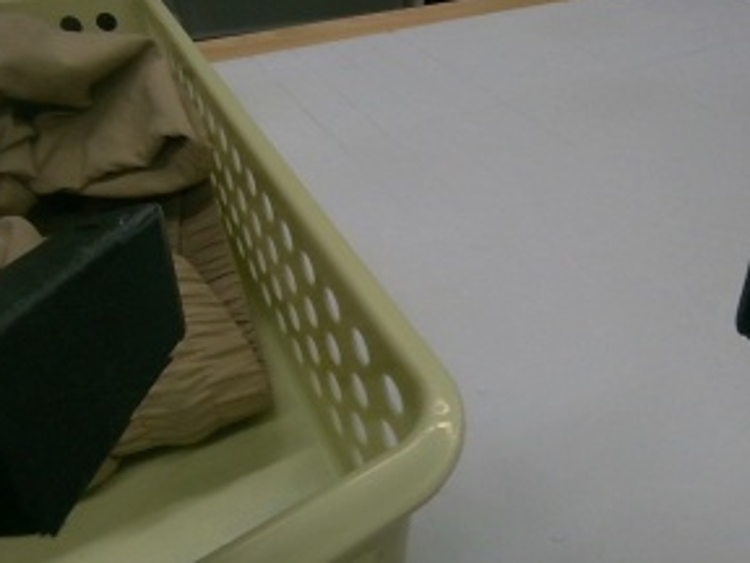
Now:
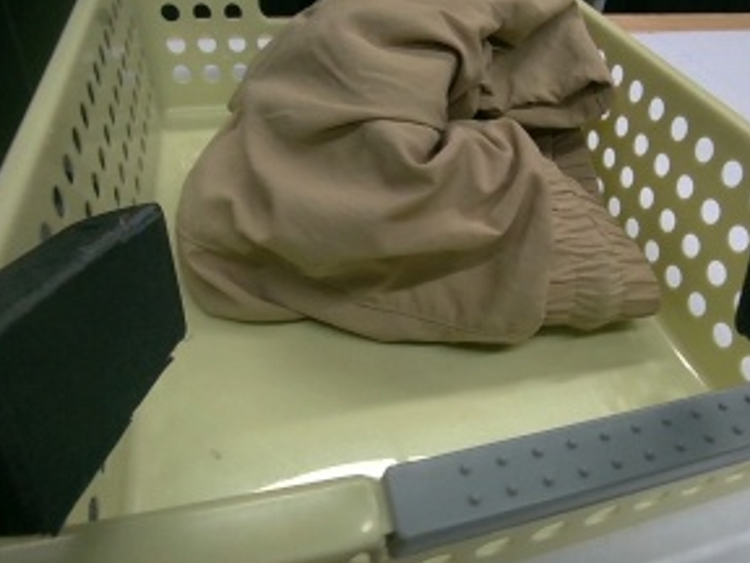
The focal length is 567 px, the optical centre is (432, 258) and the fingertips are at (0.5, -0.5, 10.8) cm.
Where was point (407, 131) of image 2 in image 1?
out of view
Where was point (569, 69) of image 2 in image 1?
[148, 124]
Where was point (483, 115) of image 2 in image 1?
[51, 201]
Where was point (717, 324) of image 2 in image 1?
[330, 408]
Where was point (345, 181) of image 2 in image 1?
out of view
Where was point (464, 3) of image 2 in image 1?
out of view
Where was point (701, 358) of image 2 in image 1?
[333, 444]
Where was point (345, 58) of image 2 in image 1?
out of view
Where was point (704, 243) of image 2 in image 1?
[316, 309]
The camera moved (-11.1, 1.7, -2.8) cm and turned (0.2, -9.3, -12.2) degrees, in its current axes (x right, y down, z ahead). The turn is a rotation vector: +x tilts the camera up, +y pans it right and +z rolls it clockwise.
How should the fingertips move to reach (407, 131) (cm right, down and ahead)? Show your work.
Same point in image 1: out of view, so can't triangulate
Estimated depth ≈ 17.2 cm
Right of the camera = (x - centre x) · depth / focal length = (407 - 432) · 17.2 / 567 = -0.8 cm
Down from the camera = (y - centre y) · depth / focal length = (131 - 258) · 17.2 / 567 = -3.9 cm
From the fingertips = (right, down, depth) - fingertips = (-0.8, -3.9, 17.2) - (0.5, -0.5, 10.8) = (-1.3, -3.4, 6.4) cm
If I closed now, would that point be between the fingertips? no
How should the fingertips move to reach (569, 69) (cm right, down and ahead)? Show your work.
Same point in image 1: (148, 124)
Lens distortion: small
Corrected for the turn = (148, 124) rotated by (-0.2, 9.3, 12.2) degrees = (286, 90)
Parallax in x = 286 - 569 = -283 px
Pixels from centre = 286 - 432 = -146 px
Depth = (focal length · move right - pixels from centre · move ahead) / parallax = (567 · (-11.1) - (-146) · (-2.8)) / (-283) = (-6293.7 - 408.8) / (-283) = -6702.5 / (-283) = 23.7 cm
Right of the camera = (x - centre x) · depth / focal length = (569 - 432) · 23.7 / 567 = 5.7 cm
Down from the camera = (y - centre y) · depth / focal length = (69 - 258) · 23.7 / 567 = -7.9 cm
From the fingertips = (right, down, depth) - fingertips = (5.7, -7.9, 23.7) - (0.5, -0.5, 10.8) = (5.2, -7.4, 12.9) cm
If I closed now, would that point be between the fingertips? no
